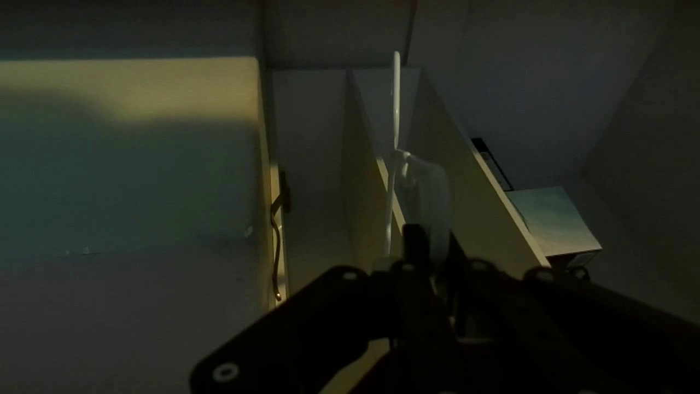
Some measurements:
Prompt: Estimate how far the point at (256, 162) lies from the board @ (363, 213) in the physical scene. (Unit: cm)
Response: 51.6

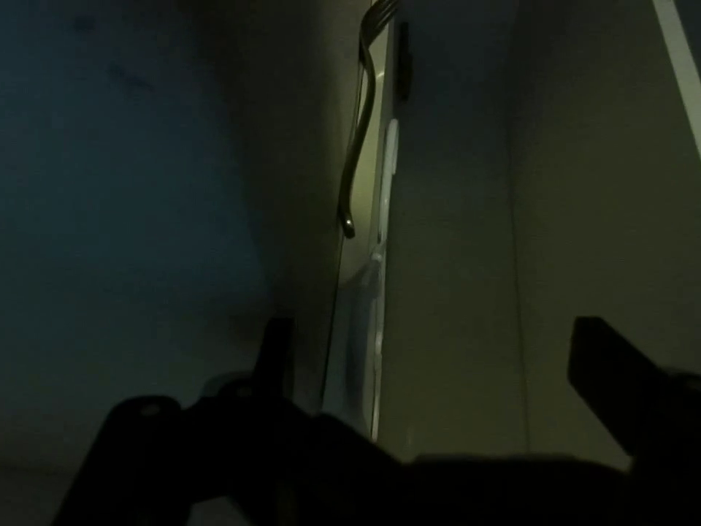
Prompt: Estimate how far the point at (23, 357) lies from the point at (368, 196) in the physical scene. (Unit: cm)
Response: 17.0

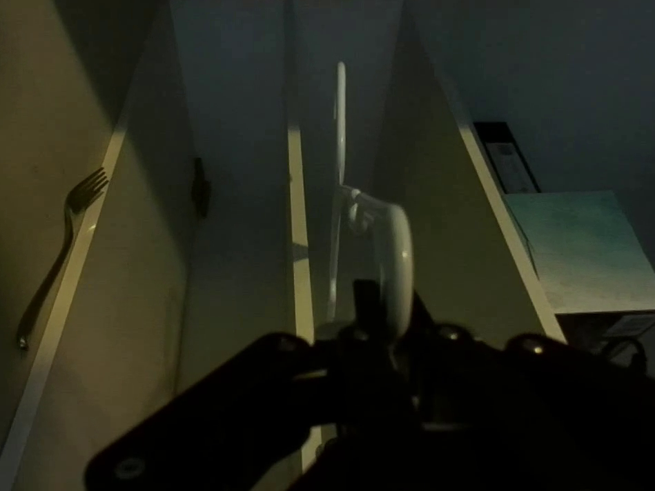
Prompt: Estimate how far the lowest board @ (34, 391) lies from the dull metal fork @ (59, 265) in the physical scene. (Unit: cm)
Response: 9.4

